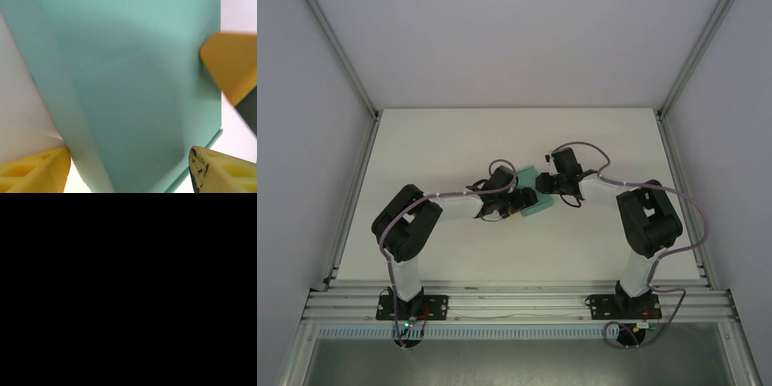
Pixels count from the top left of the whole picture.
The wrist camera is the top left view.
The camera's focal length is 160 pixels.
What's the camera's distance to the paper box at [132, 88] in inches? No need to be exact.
3in
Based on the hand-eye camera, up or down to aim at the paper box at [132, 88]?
Up
